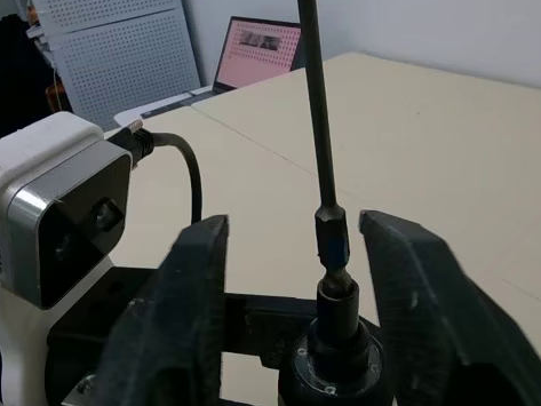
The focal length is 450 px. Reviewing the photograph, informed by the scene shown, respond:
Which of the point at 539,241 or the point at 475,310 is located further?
the point at 539,241

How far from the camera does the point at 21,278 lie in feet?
0.39

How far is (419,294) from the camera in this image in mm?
72

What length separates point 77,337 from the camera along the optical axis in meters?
0.14

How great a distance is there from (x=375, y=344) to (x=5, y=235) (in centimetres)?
9.9

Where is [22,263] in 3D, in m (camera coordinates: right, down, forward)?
(-0.065, 0.016, 0.116)

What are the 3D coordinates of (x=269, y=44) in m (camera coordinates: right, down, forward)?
(-0.003, -0.367, 1.037)

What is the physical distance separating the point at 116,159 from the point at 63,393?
3.07 inches

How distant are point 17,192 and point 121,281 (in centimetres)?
5.7

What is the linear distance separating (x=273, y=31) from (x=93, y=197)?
98.3cm

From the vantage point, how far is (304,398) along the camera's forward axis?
0.367ft

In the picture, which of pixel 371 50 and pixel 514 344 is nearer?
pixel 514 344

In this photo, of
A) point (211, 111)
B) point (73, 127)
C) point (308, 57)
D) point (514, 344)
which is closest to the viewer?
point (514, 344)

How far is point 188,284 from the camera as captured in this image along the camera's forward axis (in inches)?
2.77

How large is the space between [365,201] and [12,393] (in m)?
0.36

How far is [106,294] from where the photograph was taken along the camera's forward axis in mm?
151

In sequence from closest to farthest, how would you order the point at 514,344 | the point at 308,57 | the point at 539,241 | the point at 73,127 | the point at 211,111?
1. the point at 514,344
2. the point at 308,57
3. the point at 73,127
4. the point at 539,241
5. the point at 211,111

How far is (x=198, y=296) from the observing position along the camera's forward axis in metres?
0.07

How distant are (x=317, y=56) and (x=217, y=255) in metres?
0.05

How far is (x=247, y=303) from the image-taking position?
147 millimetres

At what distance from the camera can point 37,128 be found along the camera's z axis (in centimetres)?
12.5

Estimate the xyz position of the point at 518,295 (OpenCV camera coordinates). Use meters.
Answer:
(0.172, 0.064, 0.324)

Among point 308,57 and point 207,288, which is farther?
point 308,57
